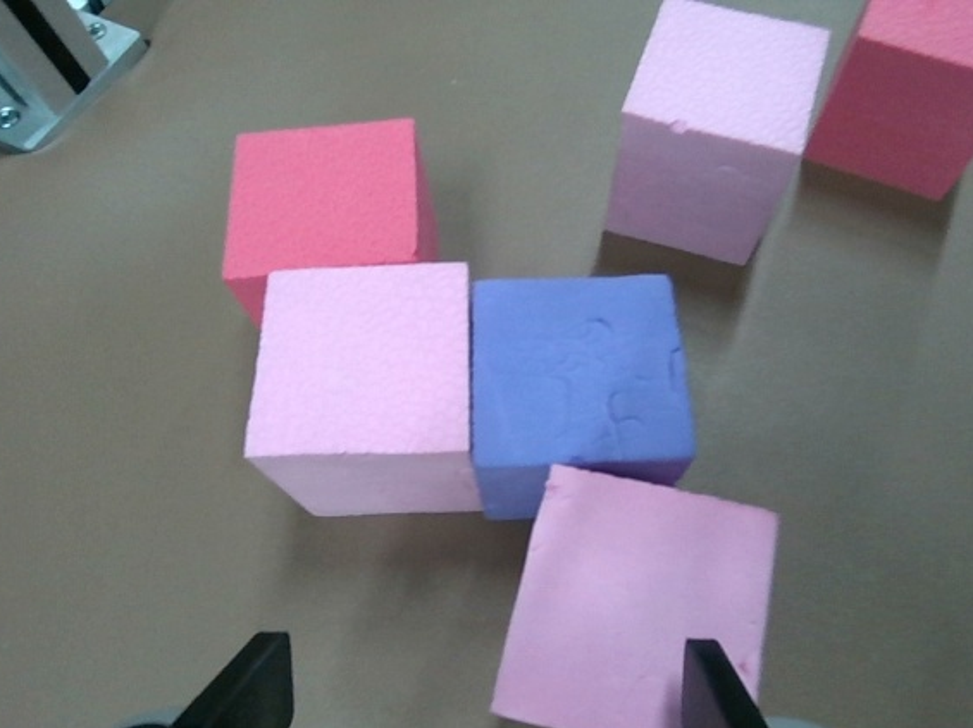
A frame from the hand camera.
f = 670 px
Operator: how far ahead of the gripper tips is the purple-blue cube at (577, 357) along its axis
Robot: roughly 3.4 cm
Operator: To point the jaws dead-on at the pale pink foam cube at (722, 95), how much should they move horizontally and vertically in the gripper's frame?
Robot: right by 7.4 cm and up by 16.5 cm
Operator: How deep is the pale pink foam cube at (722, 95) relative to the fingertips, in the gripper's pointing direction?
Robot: roughly 7.1 cm
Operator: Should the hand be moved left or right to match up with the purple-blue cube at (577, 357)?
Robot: right
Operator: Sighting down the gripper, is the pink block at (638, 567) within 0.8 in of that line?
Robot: no
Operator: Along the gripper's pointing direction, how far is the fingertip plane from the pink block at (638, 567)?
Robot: roughly 0.5 cm
